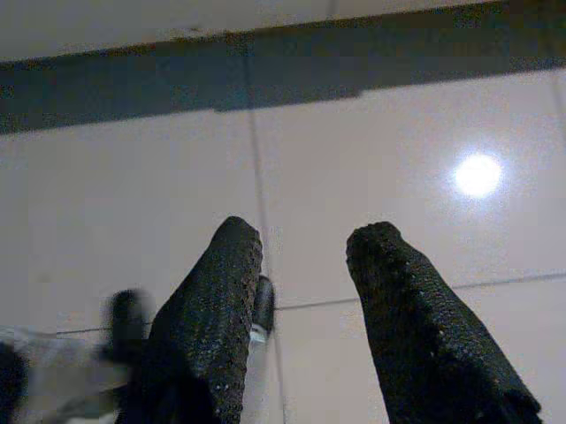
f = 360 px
Operator: What is the distance between the camera and point (183, 315)? Give it in centimeters.
Robot: 6.3 cm
Operator: Between point (297, 300) and point (393, 395), which is at greater depth?
Robot: Point (297, 300)
Operator: Which of the two, point (210, 115) or point (415, 321), is further from the camera?
Robot: Point (210, 115)
Operator: Camera distance of point (243, 44)? Give it in centimeters.
Robot: 68.3 cm
Operator: Along the viewing direction, how far away is point (550, 87)? Give it in centimeters.
Robot: 68.8 cm
Operator: Estimate the distance that separates point (393, 395) and point (550, 87). Give it in centimeters.
Robot: 83.5 cm
